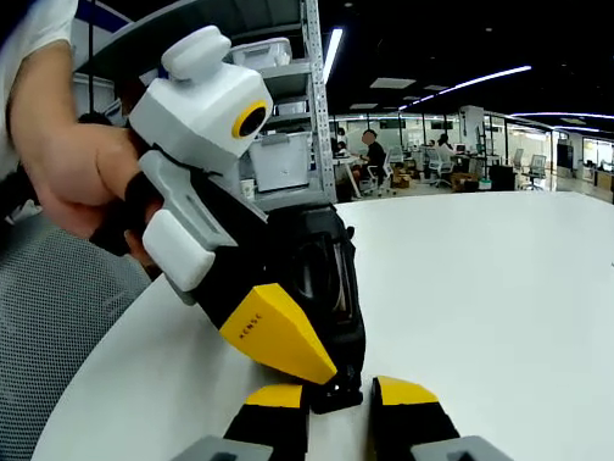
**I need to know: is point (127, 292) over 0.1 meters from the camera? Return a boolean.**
True

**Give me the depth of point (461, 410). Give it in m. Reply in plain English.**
The distance between the lens and point (461, 410) is 0.081 meters.

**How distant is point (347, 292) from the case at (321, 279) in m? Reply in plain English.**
The distance from the case at (321, 279) to point (347, 292) is 0.014 meters.

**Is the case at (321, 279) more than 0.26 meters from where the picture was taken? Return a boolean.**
False

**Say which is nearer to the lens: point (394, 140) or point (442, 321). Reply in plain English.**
Of the two, point (394, 140) and point (442, 321), the one nearest the camera is point (442, 321).

